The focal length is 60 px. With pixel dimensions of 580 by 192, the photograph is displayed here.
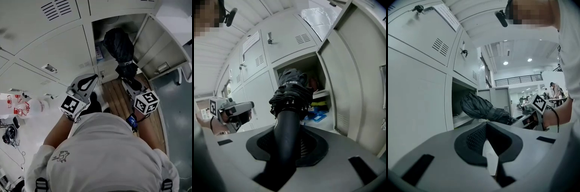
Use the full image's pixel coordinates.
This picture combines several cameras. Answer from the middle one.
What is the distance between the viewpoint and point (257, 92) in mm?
345

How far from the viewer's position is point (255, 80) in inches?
13.34

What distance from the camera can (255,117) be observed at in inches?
15.22

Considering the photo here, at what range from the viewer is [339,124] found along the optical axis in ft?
0.699

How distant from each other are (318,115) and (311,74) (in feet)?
1.419

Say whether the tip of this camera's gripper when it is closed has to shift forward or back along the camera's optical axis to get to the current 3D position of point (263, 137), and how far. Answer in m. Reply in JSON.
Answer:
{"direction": "back", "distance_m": 0.050}

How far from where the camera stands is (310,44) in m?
0.219

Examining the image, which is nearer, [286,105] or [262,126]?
[286,105]

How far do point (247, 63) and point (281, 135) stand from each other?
0.535 metres

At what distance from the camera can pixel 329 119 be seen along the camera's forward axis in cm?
35.2

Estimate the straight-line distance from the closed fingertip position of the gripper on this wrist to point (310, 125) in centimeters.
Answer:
34.2

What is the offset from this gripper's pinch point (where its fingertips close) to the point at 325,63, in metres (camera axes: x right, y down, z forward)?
(0.169, -0.199, 0.104)

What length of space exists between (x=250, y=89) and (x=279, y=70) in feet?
0.826

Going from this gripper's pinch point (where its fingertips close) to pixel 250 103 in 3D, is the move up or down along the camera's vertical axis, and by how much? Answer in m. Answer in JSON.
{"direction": "up", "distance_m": 0.026}

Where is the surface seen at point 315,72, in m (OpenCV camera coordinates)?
(0.281, -0.256, 0.551)

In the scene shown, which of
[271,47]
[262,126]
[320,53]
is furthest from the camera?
[262,126]

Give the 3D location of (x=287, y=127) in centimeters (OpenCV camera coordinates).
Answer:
(-0.4, 4.6, 7.4)

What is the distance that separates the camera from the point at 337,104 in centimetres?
20.9

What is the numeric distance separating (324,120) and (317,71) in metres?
0.433

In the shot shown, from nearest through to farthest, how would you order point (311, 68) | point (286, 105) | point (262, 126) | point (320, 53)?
point (286, 105)
point (320, 53)
point (262, 126)
point (311, 68)

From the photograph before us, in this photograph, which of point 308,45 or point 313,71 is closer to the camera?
point 308,45

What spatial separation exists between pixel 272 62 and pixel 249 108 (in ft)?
0.874

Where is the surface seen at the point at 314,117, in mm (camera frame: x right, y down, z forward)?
(206, 178, 436)

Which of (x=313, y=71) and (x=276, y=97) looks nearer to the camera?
(x=276, y=97)

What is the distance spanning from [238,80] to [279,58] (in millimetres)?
433

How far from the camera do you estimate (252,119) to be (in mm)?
404

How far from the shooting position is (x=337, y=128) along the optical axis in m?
0.228
